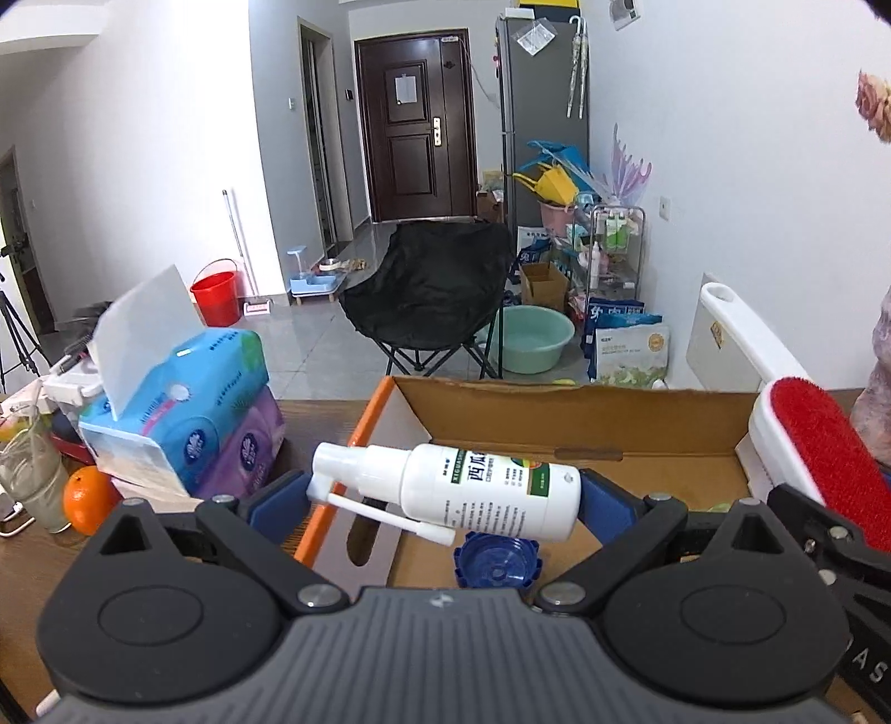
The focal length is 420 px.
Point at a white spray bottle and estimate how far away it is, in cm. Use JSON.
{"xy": [450, 488], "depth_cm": 12.3}
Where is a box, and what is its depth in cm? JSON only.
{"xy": [543, 282], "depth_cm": 191.9}
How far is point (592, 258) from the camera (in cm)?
167.3
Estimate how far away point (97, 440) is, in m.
0.207
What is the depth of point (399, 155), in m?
3.935
